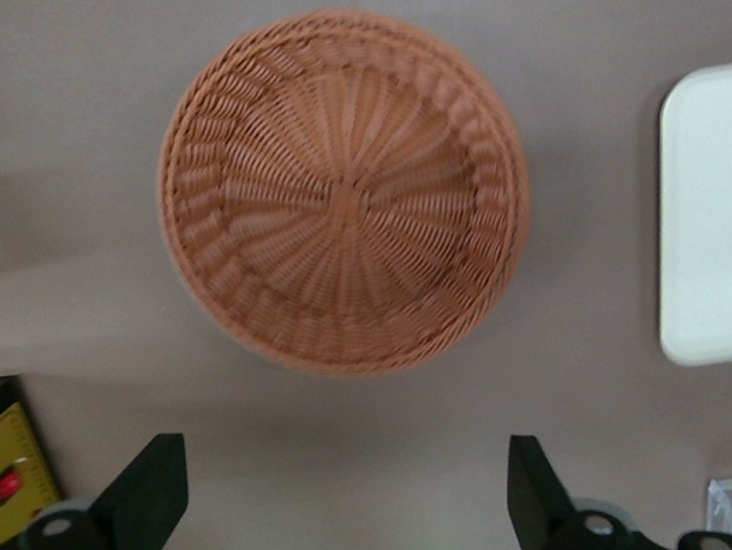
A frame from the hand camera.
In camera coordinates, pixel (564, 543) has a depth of 3.8 in.
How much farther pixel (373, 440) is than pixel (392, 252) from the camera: 3.4 in.
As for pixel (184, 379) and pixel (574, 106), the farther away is pixel (184, 379).
